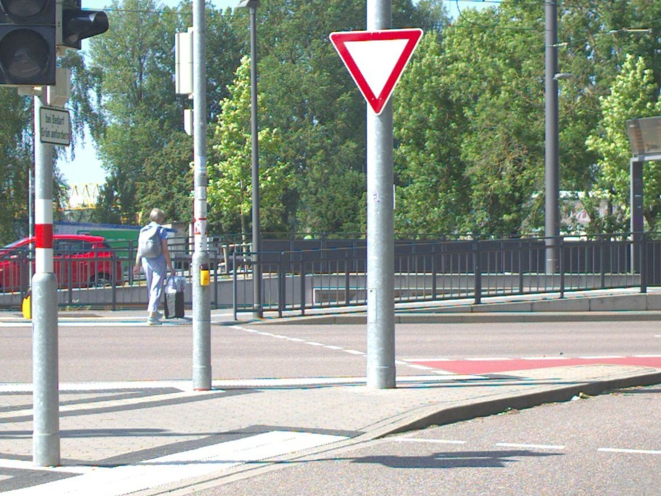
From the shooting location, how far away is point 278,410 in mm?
15570

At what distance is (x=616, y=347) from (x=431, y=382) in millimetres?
6124

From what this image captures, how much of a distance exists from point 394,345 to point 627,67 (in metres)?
57.6

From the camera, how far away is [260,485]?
11.5 metres

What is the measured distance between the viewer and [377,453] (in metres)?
13.2

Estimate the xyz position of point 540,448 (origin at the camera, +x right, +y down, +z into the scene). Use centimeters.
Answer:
(145, 138, 1353)

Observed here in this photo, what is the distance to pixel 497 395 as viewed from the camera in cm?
1672

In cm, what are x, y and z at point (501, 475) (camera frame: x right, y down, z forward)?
(106, 140, 1213)

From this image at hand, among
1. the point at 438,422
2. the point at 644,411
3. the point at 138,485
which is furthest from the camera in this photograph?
the point at 644,411

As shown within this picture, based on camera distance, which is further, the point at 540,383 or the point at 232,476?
the point at 540,383

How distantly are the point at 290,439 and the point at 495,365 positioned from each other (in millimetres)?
7147

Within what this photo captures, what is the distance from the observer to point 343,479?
464 inches

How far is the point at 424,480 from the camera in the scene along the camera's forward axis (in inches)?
466

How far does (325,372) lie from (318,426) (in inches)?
190

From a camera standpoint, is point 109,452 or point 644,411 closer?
point 109,452

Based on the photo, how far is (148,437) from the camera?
1385 centimetres

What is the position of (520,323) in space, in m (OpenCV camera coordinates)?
(2.73, 1.09, 28.10)

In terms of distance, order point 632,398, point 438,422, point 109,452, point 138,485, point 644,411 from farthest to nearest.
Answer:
point 632,398, point 644,411, point 438,422, point 109,452, point 138,485

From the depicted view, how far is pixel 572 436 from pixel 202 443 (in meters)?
2.76

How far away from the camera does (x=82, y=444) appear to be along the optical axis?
13350 millimetres

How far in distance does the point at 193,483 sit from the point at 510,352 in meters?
11.0

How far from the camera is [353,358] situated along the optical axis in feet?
69.8

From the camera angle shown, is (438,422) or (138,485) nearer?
(138,485)
